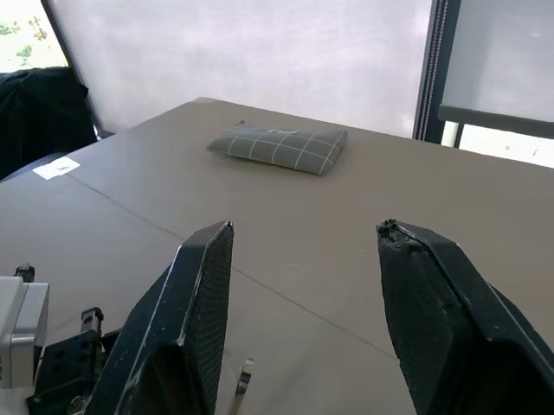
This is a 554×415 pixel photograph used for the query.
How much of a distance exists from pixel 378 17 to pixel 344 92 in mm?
172

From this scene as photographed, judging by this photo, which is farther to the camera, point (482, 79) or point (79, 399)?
point (482, 79)

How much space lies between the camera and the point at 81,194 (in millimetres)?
558

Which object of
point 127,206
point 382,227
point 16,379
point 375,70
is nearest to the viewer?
point 382,227

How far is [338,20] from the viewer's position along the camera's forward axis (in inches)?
29.83

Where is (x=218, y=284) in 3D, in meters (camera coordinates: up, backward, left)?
(-0.018, -0.081, 0.013)

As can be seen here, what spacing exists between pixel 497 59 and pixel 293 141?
1.273ft

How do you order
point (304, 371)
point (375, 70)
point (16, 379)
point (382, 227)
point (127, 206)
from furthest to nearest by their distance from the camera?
point (375, 70)
point (127, 206)
point (304, 371)
point (16, 379)
point (382, 227)

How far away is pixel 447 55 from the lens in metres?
0.626

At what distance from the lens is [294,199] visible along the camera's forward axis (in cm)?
47.7

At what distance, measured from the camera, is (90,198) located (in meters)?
0.546

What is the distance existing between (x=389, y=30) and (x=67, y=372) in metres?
0.776

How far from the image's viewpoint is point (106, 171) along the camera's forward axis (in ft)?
2.024

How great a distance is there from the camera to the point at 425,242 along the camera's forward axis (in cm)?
7.6

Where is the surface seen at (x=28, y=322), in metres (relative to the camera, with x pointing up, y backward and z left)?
(-0.052, -0.151, 0.110)

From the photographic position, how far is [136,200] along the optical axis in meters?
0.522

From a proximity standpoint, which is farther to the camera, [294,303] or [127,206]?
[127,206]

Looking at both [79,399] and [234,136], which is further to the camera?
[234,136]

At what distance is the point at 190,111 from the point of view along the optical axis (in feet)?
2.641

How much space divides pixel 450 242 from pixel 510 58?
2.196ft

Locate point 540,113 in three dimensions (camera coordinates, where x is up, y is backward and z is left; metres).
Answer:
(0.161, -0.577, -0.456)

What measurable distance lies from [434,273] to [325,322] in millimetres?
263

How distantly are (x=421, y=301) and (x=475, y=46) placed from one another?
2.275 ft
